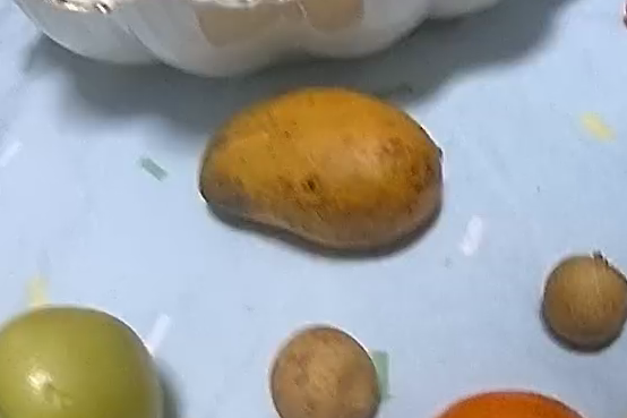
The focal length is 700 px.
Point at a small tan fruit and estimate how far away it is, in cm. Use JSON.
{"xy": [587, 297], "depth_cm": 16.6}
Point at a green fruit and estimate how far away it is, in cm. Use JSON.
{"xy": [66, 384], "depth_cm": 13.7}
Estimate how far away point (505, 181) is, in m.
0.211
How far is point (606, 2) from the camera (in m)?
0.264
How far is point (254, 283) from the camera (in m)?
0.197
